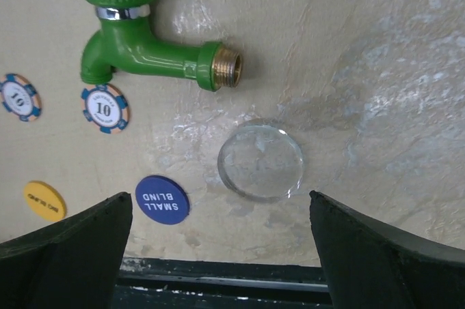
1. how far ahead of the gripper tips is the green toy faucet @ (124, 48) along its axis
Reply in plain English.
Along where the gripper points, the separation between its tips and the green toy faucet @ (124, 48) is 0.074 m.
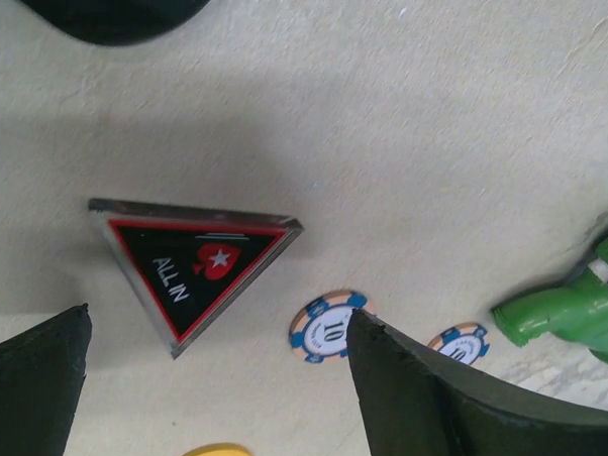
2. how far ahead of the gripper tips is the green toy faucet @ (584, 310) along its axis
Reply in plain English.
Along where the gripper points, the separation between its tips and the green toy faucet @ (584, 310) is 0.029 m.
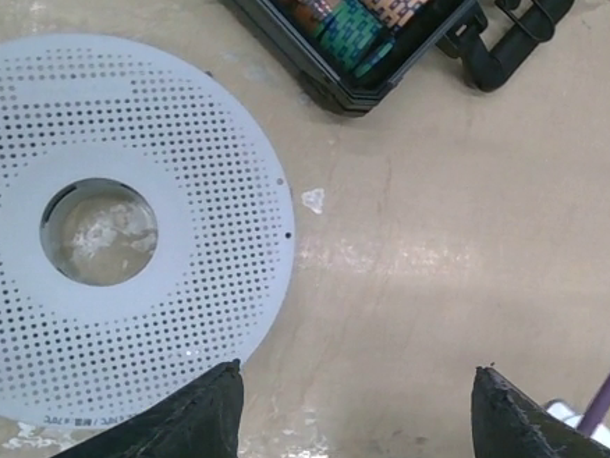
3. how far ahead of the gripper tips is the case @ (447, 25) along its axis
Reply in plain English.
Along where the gripper points, the separation between its tips and the case @ (447, 25) is 0.293 m.
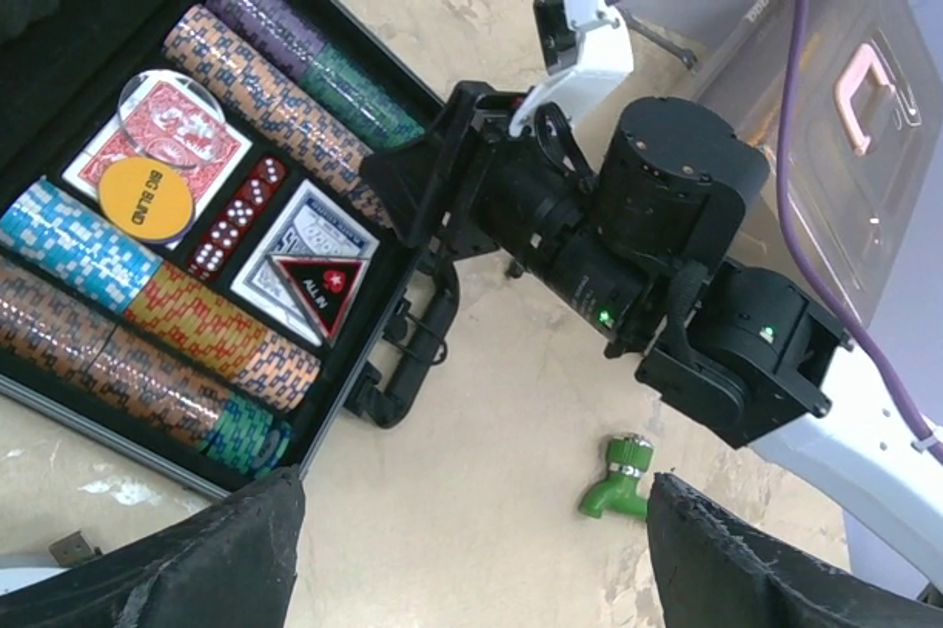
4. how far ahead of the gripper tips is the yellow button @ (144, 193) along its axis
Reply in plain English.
Along where the gripper points, the separation between its tips and the yellow button @ (144, 193) is 0.243 m.
